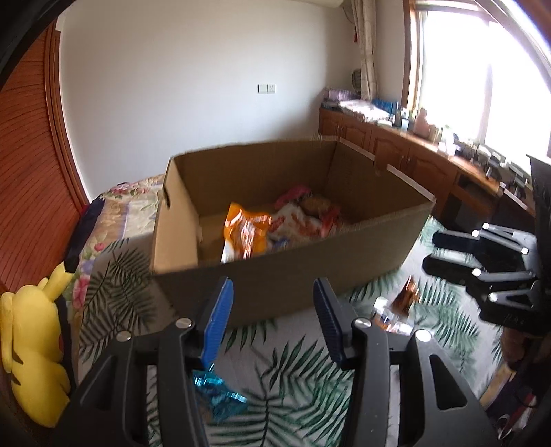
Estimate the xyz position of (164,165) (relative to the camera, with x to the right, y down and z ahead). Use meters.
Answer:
(-1.026, -0.590, 1.726)

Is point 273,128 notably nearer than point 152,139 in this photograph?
No

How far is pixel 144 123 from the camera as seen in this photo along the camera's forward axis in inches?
55.59

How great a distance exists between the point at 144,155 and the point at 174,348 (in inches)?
79.88

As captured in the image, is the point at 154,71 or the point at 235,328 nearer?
the point at 235,328

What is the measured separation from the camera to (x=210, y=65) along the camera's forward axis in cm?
133.1

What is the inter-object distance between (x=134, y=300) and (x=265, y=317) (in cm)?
17.9

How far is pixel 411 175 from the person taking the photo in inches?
47.10

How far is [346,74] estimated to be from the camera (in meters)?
1.746

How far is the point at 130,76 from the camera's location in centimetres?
109.0

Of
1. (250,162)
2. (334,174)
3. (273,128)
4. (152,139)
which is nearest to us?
(250,162)

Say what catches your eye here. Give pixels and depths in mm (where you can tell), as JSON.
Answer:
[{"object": "crinkly orange packet", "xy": [246, 234], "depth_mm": 281}, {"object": "reddish wooden wall panel", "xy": [27, 171]}, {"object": "yellow plush toy", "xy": [34, 358]}, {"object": "palm-leaf-print bed cover", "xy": [293, 378], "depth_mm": 172}, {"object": "shiny blue foil packet", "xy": [216, 392], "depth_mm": 147}, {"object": "big open brown cardboard box", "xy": [310, 275], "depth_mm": 182}]

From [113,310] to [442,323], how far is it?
0.449m

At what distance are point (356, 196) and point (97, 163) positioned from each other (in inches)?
84.14

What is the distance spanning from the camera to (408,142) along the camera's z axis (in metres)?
1.130

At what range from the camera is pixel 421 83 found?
46.88 inches

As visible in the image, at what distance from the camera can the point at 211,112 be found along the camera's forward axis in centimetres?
161.6

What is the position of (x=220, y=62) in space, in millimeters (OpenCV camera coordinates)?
(-453, -1405, 1346)
